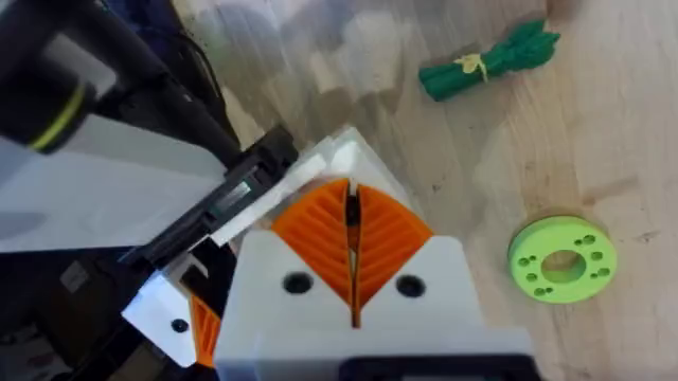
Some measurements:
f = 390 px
<question>Need to know how much deeper the spot at pixel 488,171 is than the vegetable at 486,58. (in inches) Tell me briefly.</question>
<answer>2.1 inches more distance.</answer>
<question>Depth to the spot at pixel 428,193, please. (in inches) Tell me briefly.</question>
<answer>About 14.6 inches from the camera.</answer>
<question>Camera-to-spot at pixel 505,363 range in inches? Tell me briefly.</question>
<answer>It's about 3.8 inches away.</answer>
<question>In this image, which is closer: the spot at pixel 225,213 or the spot at pixel 557,168? Tell me briefly.</question>
<answer>It looks like the spot at pixel 225,213 is nearer.</answer>
<question>What's the depth to the spot at pixel 530,189 in inches? Tell me briefly.</question>
<answer>Close to 13.8 inches.</answer>
<question>Say how far the spot at pixel 488,171 is from the spot at pixel 428,193. (in inches) Tell me briefly.</question>
<answer>Just about 2.3 inches.</answer>
<question>The spot at pixel 220,256 — depth in inches? Tell me briefly.</question>
<answer>Estimated at 10.8 inches.</answer>
<question>For the log: distance between the vegetable at 486,58 and the spot at pixel 225,213 in inches? Tell me briefly.</question>
<answer>They're about 9.0 inches apart.</answer>
